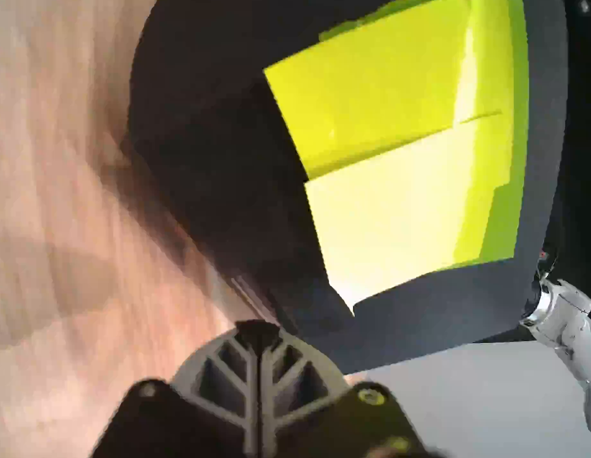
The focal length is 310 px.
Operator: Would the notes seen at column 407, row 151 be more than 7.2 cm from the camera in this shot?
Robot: Yep
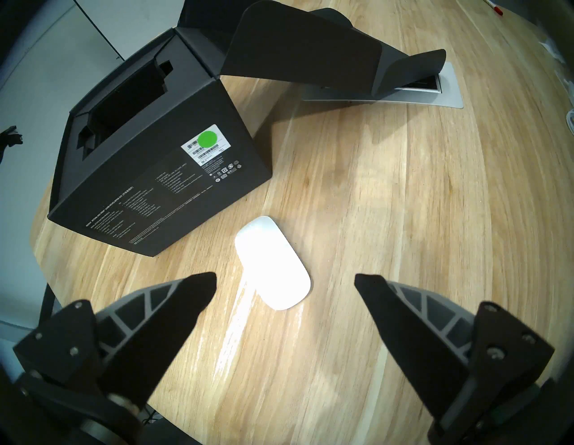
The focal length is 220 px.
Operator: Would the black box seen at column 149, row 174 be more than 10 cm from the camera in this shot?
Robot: Yep
